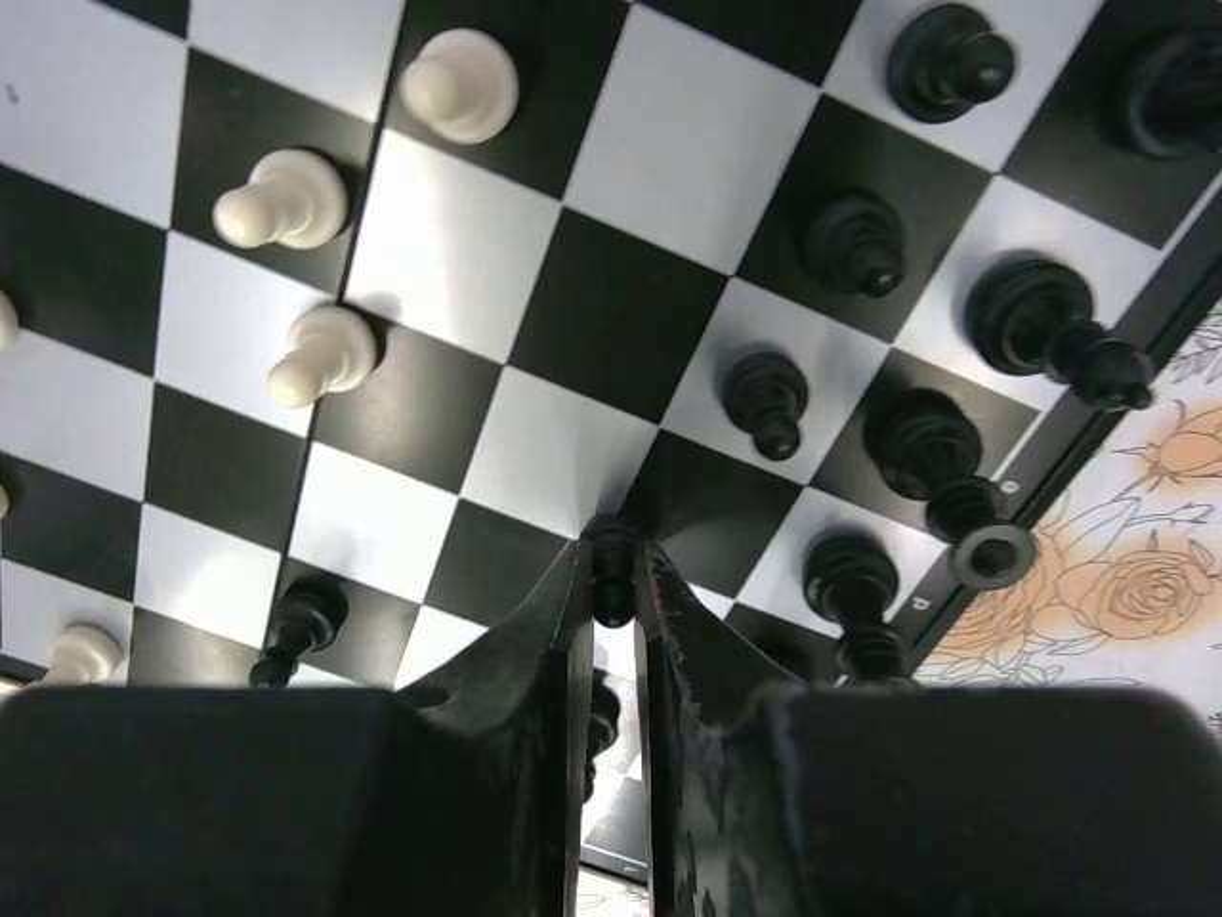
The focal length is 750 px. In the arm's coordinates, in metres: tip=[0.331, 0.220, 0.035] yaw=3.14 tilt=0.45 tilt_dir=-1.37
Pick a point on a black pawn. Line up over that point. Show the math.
Black pawn: pixel (611, 574)
Spot straight below the gripper: (609, 563)
Gap right in the image ≈ 0.001 m
Gap up in the image ≈ 0.000 m
Image right, in the arm's axes = (cos(yaw), sin(yaw)) = (cos(3.14), sin(3.14)) = (-1.000, 0.002)
Image up, in the arm's axes = (-sin(yaw), cos(yaw)) = (-0.002, -1.000)
Move = gap right × image right + gap up × image up = 0.001 × (-1.000, 0.002) + 0.000 × (-0.002, -1.000) = (-0.001, 0.000) m
Goal = tip + move = (0.331, 0.220) + (-0.001, 0.000) = (0.330, 0.220) m
Distance to move = √((-0.001)² + 0.000²) = 0.001 m
Lined up before the move (within 0.02 m)? 0.001 < 0.02, so yes
